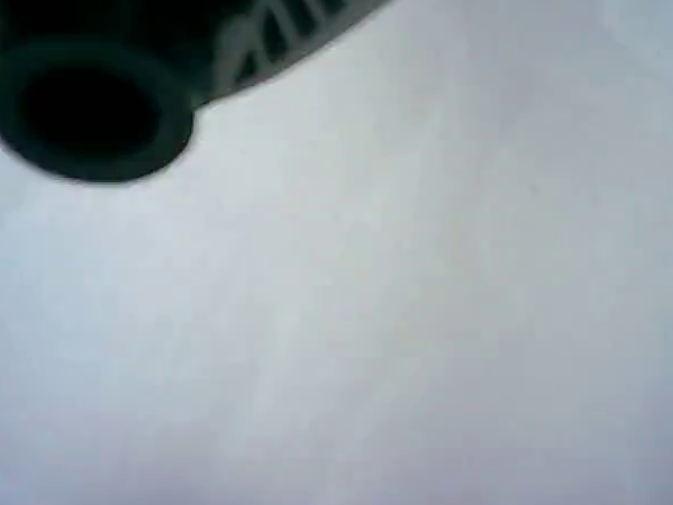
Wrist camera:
Is the point at 190,183 less than 0.1 meters away from where the picture was taken? Write 1 for yes and 0 for no. 0
Is the point at 7,196 more distant from the camera than 0.27 meters? Write 1 for yes and 0 for no. 0
i need the depth for the point at 135,204
[metres] No need to be exact. Number only. 0.22
